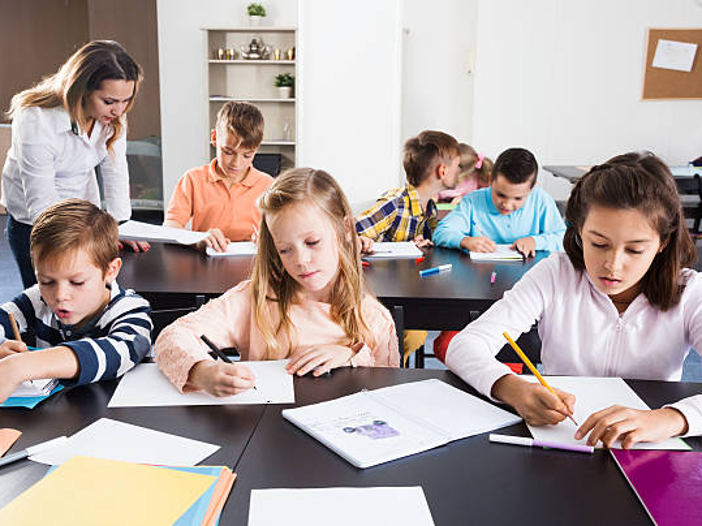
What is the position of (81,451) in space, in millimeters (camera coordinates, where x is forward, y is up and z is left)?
(948, -259, 371)

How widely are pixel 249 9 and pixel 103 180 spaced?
371 cm

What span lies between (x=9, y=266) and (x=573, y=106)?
15.4ft

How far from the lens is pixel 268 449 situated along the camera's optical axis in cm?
96

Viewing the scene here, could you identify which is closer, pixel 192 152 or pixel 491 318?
pixel 491 318

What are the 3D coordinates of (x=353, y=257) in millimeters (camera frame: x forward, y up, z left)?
(1563, 13, -6)

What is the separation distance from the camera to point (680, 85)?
5919 mm

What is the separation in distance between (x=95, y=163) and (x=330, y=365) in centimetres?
148

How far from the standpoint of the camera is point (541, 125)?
19.8ft

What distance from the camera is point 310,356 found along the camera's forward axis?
49.5 inches

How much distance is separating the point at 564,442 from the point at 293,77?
5377mm

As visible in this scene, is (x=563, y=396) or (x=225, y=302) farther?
(x=225, y=302)

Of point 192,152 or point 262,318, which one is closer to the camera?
point 262,318

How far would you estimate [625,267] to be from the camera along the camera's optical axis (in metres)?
1.28

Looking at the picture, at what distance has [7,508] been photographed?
787mm

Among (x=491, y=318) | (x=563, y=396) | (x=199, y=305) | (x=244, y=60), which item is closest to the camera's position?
(x=563, y=396)

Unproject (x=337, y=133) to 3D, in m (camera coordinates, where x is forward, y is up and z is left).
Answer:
(4.50, 0.84, 0.08)

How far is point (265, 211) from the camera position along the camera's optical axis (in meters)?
1.49

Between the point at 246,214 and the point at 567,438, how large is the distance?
1996 mm

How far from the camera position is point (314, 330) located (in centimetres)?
150

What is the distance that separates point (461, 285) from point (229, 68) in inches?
183

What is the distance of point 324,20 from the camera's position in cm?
435

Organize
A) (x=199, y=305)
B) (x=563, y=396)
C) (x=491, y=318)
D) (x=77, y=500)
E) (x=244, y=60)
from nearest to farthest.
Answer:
(x=77, y=500) < (x=563, y=396) < (x=491, y=318) < (x=199, y=305) < (x=244, y=60)
